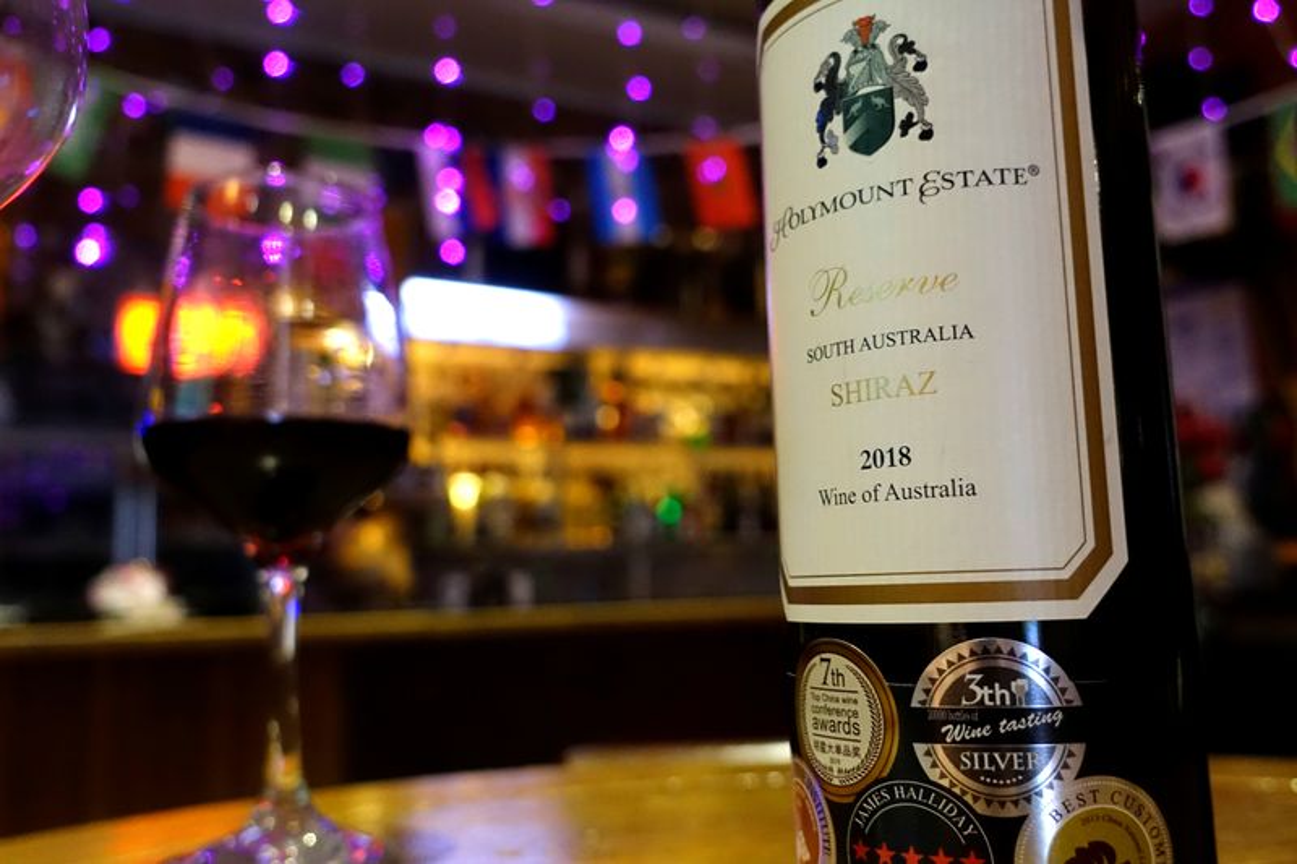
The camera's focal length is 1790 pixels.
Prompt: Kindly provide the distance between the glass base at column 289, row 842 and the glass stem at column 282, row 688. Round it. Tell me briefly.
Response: Roughly 6 cm in a straight line.

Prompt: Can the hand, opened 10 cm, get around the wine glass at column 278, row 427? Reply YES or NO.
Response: YES.

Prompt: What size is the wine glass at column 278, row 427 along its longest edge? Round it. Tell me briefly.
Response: Approximately 23 cm.

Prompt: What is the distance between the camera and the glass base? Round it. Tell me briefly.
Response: It's about 50 cm away.

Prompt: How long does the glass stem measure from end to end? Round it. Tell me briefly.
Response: Roughly 7 cm at its longest.

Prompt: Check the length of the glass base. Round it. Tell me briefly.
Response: 6 cm end to end.

